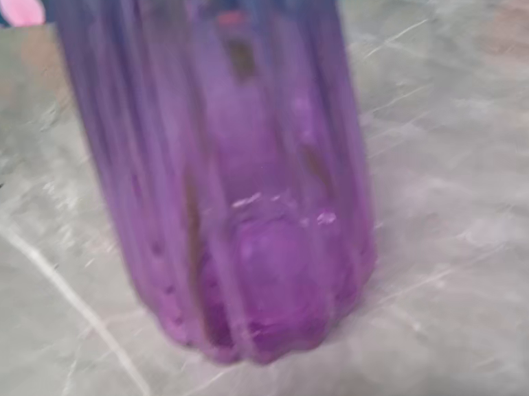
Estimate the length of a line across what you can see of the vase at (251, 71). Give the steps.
Actual span ≈ 8.1 cm
Edges: (78, 104), (346, 54)
Apparent span = sqrt((346 - 78)^2 + (104 - 54)^2) = 273 px
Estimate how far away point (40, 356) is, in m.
0.214
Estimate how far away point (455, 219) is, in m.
0.235
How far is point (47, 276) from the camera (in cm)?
24.4
